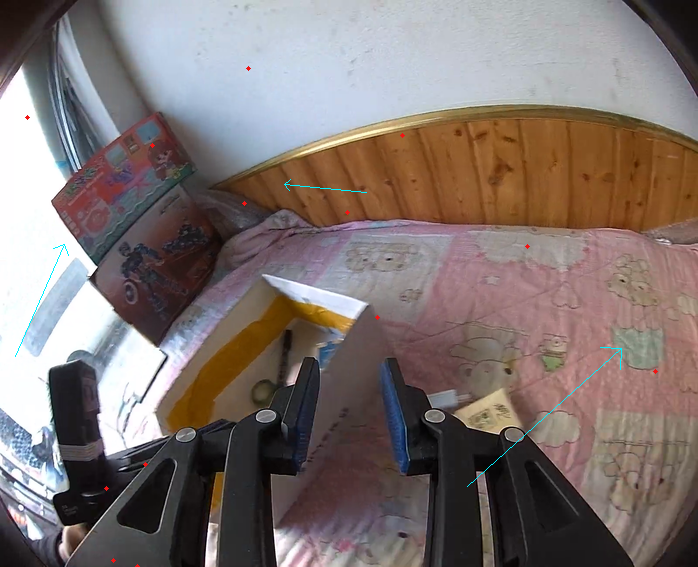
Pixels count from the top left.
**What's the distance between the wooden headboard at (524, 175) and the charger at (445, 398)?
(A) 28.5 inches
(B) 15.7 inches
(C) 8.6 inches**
(B)

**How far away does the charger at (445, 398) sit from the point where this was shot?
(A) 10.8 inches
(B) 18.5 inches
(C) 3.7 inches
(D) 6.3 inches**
(A)

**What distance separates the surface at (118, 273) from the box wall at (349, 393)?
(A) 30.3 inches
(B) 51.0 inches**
(A)

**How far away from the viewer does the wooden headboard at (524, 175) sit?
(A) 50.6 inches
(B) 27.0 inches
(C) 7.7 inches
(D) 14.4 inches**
(D)

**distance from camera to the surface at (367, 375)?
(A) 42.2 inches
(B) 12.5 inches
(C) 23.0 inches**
(B)

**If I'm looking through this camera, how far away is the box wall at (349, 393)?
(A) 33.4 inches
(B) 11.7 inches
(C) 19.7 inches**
(B)

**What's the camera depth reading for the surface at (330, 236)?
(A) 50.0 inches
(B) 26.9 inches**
(B)

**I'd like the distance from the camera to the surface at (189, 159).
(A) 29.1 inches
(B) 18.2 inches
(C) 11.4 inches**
(A)

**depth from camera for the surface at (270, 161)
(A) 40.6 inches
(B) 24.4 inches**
(B)

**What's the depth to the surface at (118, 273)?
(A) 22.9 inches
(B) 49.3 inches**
(A)

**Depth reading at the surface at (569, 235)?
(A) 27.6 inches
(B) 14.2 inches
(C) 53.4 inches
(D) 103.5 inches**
(B)

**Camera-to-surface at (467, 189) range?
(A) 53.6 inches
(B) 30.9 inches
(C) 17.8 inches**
(C)

